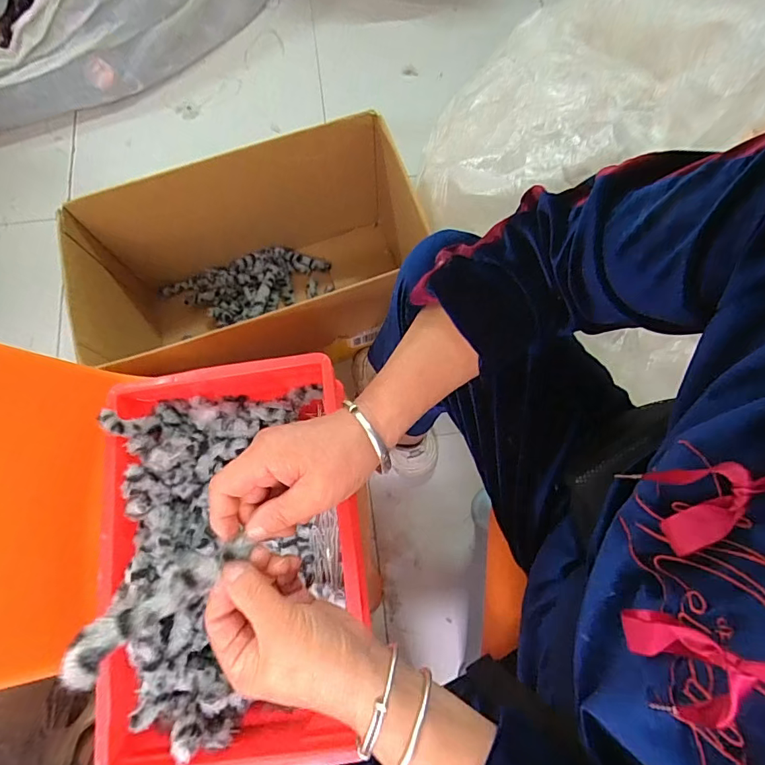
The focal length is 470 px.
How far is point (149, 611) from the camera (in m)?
0.28
